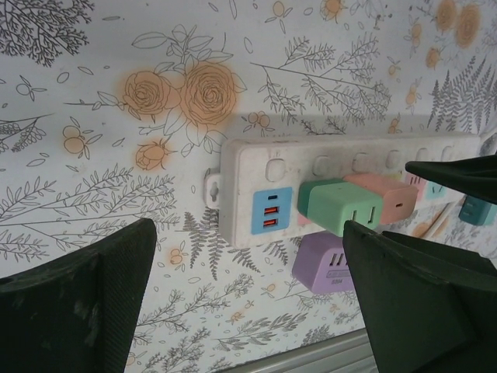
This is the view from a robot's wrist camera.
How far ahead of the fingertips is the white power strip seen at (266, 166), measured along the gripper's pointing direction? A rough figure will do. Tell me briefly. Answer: 0.06 m.
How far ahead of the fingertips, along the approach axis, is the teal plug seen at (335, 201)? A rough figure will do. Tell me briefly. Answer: Still 0.04 m.
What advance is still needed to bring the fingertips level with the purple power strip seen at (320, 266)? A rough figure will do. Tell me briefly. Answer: Something like 0.04 m.
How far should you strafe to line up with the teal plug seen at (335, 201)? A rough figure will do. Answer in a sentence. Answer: It's 0.06 m to the right.
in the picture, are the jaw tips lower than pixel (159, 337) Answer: No.
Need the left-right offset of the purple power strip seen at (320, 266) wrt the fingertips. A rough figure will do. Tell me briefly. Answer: Looks like 0.07 m to the right.
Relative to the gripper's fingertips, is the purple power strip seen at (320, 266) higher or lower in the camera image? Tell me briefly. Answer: The purple power strip seen at (320, 266) is lower in the camera image.
